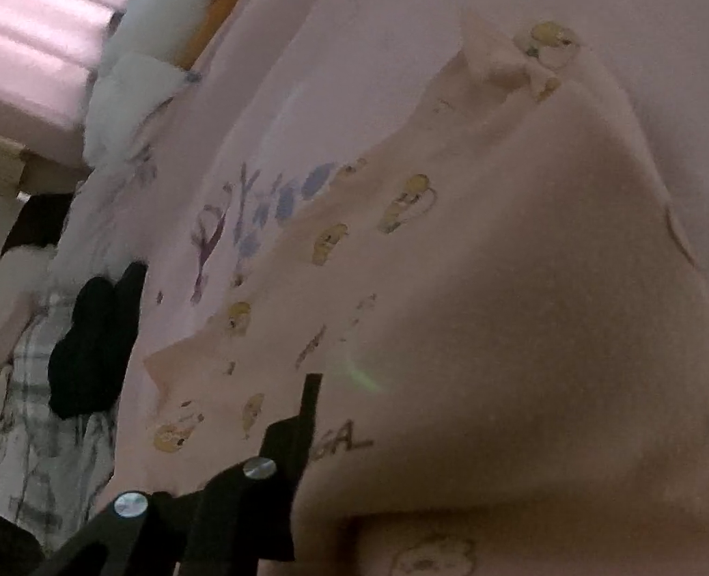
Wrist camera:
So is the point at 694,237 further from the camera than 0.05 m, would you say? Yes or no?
yes
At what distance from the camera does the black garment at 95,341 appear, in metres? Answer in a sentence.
Relative to the camera, the black garment at 95,341 sits at a depth of 0.631 m.
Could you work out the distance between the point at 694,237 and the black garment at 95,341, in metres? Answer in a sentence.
The distance of the point at 694,237 from the black garment at 95,341 is about 0.778 m.
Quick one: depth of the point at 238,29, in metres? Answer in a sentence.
The distance from the camera to the point at 238,29 is 0.478 m.
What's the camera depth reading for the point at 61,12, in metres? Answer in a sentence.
Seen from the camera, the point at 61,12 lies at a depth of 0.886 m.
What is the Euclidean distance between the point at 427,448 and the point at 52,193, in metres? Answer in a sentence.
The distance from the point at 427,448 to the point at 52,193 is 1.822 m.
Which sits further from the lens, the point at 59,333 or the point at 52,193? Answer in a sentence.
Of the point at 52,193 and the point at 59,333, the more remote from the camera is the point at 52,193.
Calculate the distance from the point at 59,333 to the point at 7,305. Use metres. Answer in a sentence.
Taking depth into account, the point at 59,333 and the point at 7,305 are 0.240 m apart.
